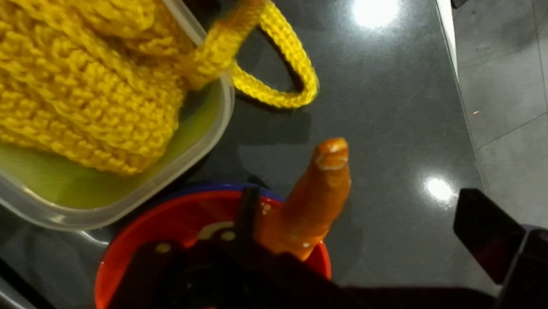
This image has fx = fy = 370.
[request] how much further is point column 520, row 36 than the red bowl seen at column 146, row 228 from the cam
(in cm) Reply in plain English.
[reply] The distance from the camera to point column 520, row 36 exceeds that to the red bowl seen at column 146, row 228 by 99.4 cm.
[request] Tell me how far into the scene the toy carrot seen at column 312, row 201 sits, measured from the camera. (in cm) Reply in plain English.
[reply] Seen from the camera, the toy carrot seen at column 312, row 201 lies at a depth of 13.8 cm.
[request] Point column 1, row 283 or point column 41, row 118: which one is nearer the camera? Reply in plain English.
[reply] Comparing point column 1, row 283 and point column 41, row 118, the smaller distance from the camera belongs to point column 41, row 118.
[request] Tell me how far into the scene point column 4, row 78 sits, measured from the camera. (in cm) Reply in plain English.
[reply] Point column 4, row 78 has a depth from the camera of 15.3 cm.
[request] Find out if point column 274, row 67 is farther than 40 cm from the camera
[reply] no
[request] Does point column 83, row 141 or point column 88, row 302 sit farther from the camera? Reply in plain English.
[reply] Checking point column 83, row 141 against point column 88, row 302, the farther from the camera turns out to be point column 88, row 302.
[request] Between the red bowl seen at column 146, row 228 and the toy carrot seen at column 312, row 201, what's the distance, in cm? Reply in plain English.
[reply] A straight line from the red bowl seen at column 146, row 228 to the toy carrot seen at column 312, row 201 would be 12.0 cm long.
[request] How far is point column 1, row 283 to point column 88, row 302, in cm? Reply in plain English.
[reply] From point column 1, row 283 to point column 88, row 302 it is 6.2 cm.
